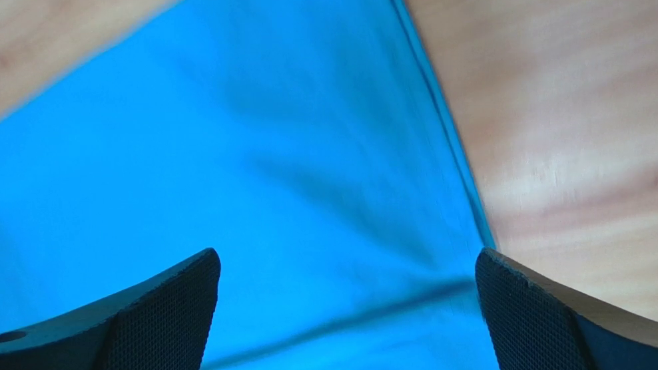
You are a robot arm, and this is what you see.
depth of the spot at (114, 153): 27.7 centimeters
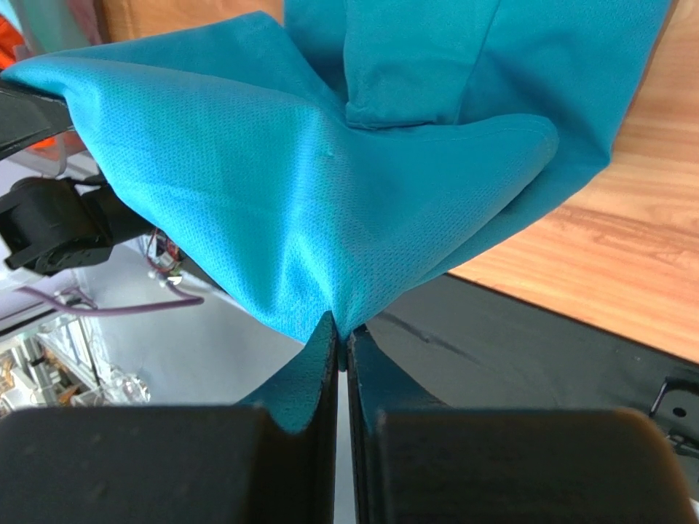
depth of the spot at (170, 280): 57.4 centimeters
